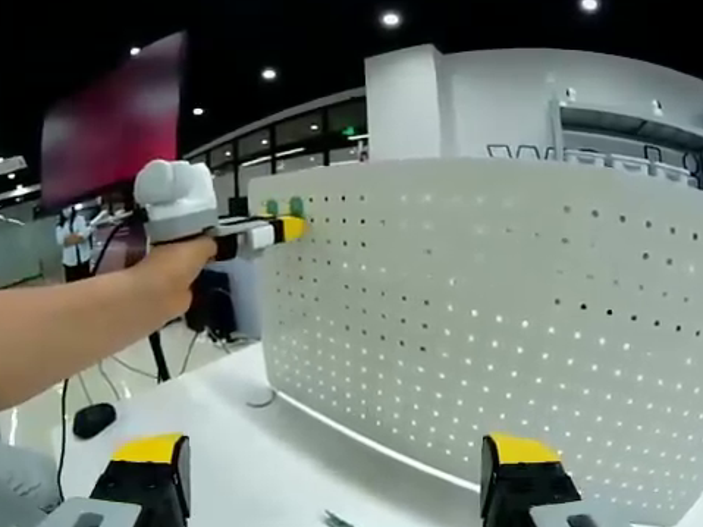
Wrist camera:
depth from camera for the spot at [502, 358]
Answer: The camera is 25.8 cm from the spot at [502, 358].
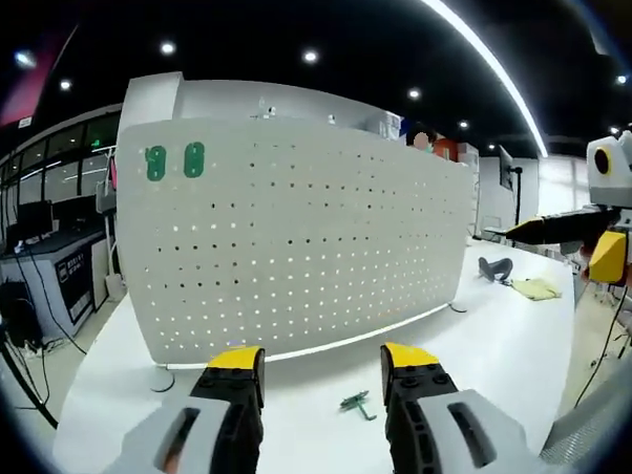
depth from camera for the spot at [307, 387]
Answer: The camera is 27.3 cm from the spot at [307, 387].
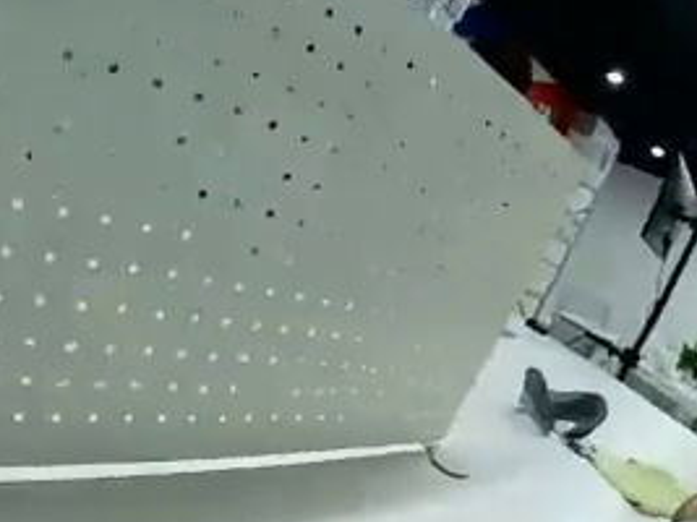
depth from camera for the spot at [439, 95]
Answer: The camera is 38.9 cm from the spot at [439, 95].
